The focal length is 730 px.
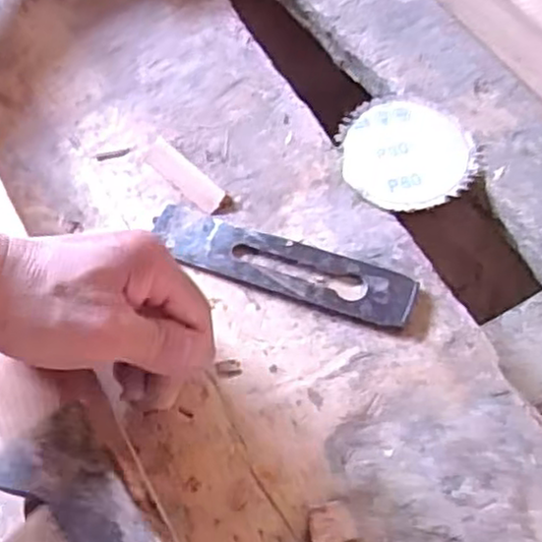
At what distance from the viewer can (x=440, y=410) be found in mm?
414

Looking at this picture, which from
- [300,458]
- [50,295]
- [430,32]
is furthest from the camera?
[430,32]

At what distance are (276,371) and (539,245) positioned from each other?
7.55 inches

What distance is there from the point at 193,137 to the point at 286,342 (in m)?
0.177

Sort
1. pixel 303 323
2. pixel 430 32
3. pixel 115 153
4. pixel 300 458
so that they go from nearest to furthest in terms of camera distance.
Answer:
1. pixel 300 458
2. pixel 303 323
3. pixel 115 153
4. pixel 430 32

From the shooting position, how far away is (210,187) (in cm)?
49.2

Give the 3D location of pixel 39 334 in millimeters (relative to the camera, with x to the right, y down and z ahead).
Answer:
(-103, 29, 320)

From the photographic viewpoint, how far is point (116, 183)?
50.2 cm

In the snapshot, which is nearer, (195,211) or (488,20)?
(195,211)

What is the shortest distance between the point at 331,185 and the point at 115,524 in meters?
0.274

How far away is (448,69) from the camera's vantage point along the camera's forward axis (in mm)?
546

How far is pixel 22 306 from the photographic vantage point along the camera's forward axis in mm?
318

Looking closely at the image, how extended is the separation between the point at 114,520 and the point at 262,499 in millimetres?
104

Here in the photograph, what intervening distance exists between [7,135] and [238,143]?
169 millimetres

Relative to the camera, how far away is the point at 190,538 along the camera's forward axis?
1.251 feet

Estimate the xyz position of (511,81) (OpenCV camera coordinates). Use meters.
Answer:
(0.175, -0.138, 0.533)

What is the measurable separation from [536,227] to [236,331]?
0.206 meters

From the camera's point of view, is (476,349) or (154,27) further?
(154,27)

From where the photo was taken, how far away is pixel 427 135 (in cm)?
51.5

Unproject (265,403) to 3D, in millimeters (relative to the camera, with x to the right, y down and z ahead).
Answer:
(-3, 77, 419)

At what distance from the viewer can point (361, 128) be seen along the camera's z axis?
0.518 meters

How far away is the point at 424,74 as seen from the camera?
1.794ft
